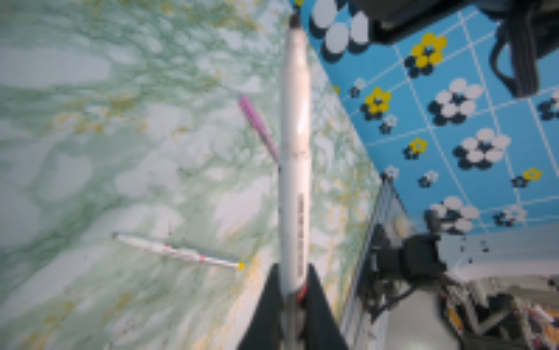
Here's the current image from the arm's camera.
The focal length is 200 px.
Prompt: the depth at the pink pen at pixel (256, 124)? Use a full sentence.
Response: Seen from the camera, the pink pen at pixel (256, 124) lies at a depth of 32.1 centimeters.

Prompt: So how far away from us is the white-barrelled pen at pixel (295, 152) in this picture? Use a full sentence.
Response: The range from the camera to the white-barrelled pen at pixel (295, 152) is 5.4 centimeters.

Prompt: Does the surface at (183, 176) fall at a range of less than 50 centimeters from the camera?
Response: Yes

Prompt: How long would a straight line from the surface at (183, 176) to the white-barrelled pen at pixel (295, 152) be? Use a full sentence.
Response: The real-world distance between the surface at (183, 176) and the white-barrelled pen at pixel (295, 152) is approximately 21.5 centimeters.

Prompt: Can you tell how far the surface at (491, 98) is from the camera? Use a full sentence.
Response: From where the picture was taken, the surface at (491, 98) is about 47.7 centimeters away.

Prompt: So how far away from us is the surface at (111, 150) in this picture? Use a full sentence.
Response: Along the camera's viewing axis, the surface at (111, 150) is 18.9 centimeters out.

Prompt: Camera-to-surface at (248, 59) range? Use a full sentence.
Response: In this image, the depth of the surface at (248, 59) is roughly 36.4 centimeters.

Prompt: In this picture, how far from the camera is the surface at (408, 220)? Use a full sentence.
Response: The surface at (408, 220) has a depth from the camera of 58.9 centimeters.

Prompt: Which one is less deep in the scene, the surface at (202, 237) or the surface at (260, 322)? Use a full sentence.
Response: Measured from the camera, the closer of the surface at (202, 237) and the surface at (260, 322) is the surface at (260, 322).

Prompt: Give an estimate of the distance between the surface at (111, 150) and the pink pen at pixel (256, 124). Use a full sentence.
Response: The distance separating the surface at (111, 150) and the pink pen at pixel (256, 124) is roughly 18.3 centimeters.

